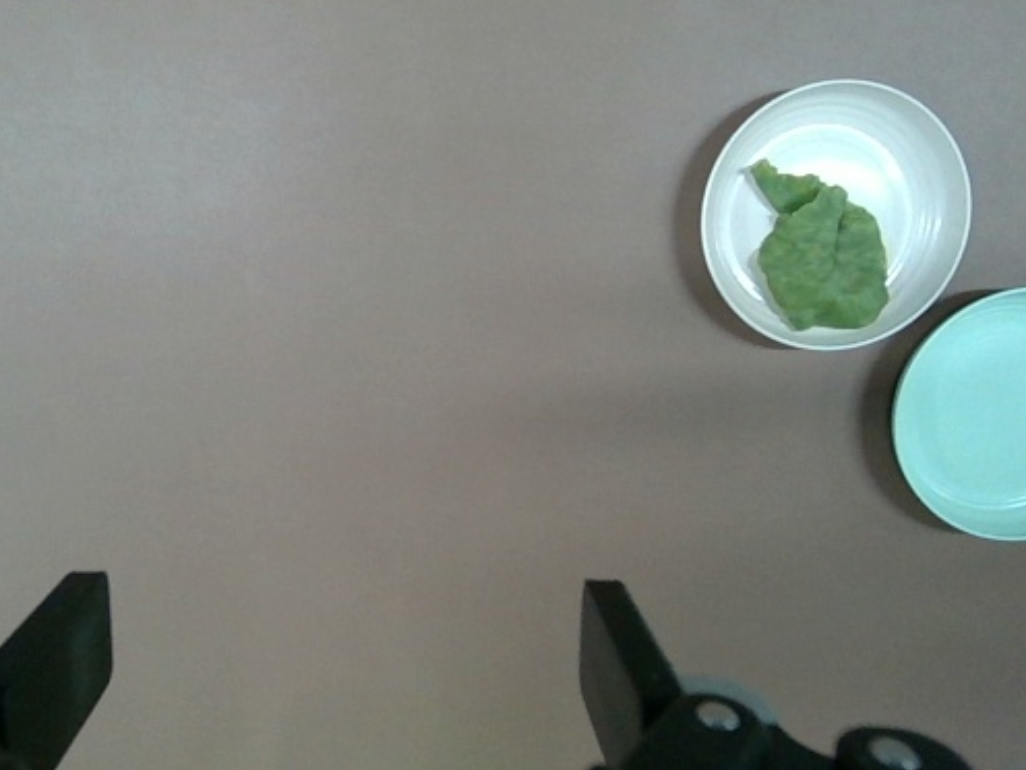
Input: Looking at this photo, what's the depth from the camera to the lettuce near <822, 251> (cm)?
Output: 58.8 cm.
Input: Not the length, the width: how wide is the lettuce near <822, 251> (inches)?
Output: About 3.6 in.
